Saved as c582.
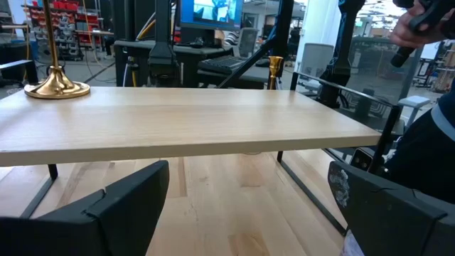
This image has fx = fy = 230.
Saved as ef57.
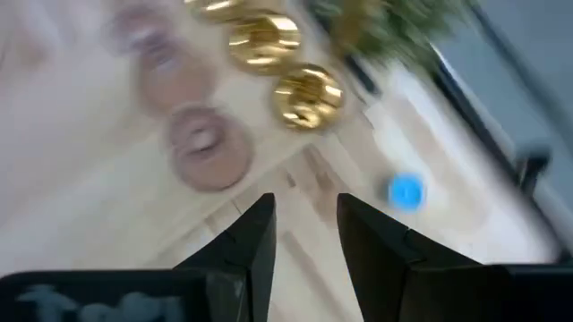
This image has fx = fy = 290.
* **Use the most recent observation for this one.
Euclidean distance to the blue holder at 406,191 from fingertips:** 12.7 inches.
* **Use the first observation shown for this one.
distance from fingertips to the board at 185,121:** 5.6 inches.
